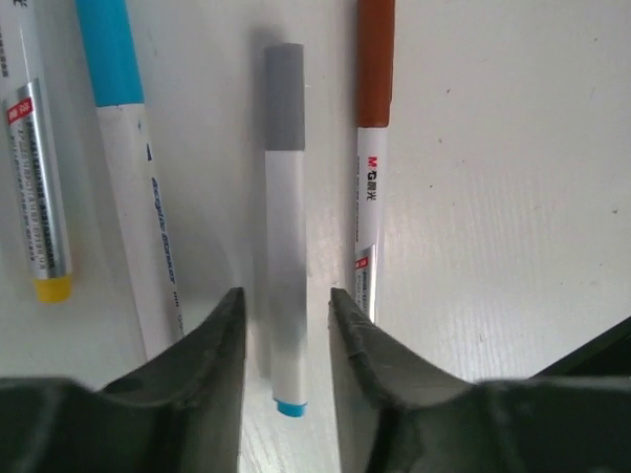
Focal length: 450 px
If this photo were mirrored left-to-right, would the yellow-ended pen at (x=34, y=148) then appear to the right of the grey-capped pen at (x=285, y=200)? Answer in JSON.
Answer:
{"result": "yes"}
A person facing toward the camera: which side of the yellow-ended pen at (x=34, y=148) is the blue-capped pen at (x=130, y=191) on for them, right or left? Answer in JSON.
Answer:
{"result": "left"}
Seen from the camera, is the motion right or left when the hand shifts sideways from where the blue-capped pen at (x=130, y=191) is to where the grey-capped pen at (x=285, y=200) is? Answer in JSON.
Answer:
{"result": "right"}
